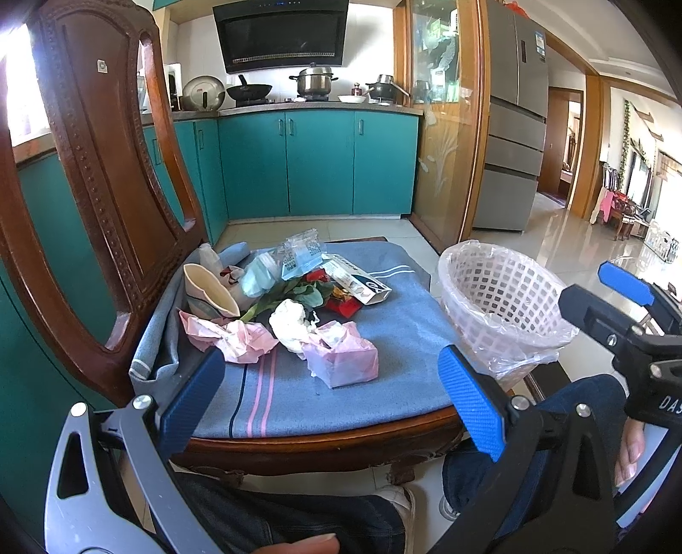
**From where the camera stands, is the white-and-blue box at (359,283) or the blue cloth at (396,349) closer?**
the blue cloth

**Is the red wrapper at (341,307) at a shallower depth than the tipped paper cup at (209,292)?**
no

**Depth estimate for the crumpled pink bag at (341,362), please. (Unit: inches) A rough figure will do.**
~10 inches

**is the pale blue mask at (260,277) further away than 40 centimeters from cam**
no

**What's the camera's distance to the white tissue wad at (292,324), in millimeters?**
~307 millimeters

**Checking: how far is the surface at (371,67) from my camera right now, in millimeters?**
~1580 millimeters

